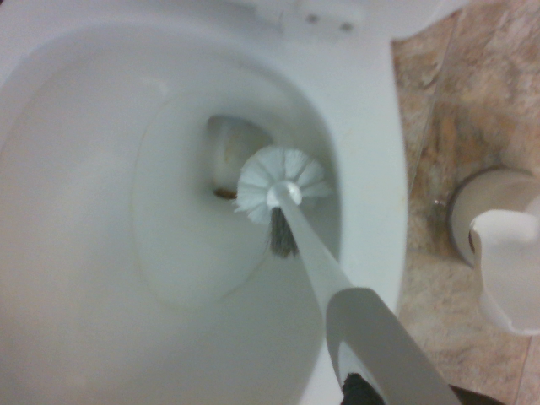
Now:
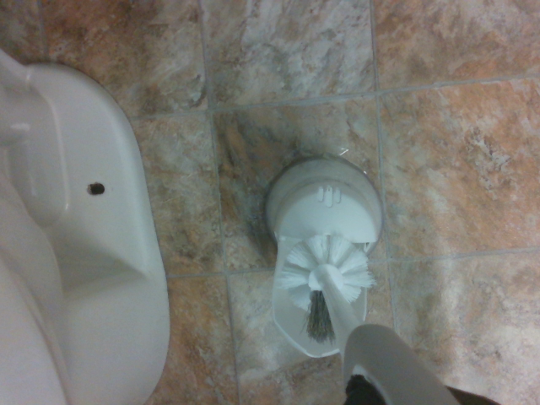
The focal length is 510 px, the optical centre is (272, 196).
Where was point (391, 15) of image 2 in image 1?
out of view
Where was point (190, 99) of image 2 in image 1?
[421, 81]
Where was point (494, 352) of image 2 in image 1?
out of view
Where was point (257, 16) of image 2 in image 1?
[506, 31]
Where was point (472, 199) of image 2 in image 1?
out of view
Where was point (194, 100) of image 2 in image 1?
[424, 84]
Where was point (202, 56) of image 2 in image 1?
[444, 49]
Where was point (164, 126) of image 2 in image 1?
hidden
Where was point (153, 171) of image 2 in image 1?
hidden
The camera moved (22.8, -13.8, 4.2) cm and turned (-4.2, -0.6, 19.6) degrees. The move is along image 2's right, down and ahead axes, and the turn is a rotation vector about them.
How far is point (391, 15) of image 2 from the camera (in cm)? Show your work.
Same point in image 1: out of view, so can't triangulate
Depth ≈ 58.1 cm
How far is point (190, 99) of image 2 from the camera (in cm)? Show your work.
Same point in image 1: (421, 81)
Lens distortion: small
Corrected for the turn = (421, 81) rotated by (4.2, 0.6, -19.6) degrees = (375, -4)
Shift in x = 375 - 190 = 185 px
Pixels from centre = 375 - 272 = 103 px
Depth = (focal length · move right - pixels from centre · move ahead) / shift = (510 · 22.8 - 103 · 4.2) / 185 = (11628 - 432.6) / 185 = 11195.4 / 185 = 60.5 cm
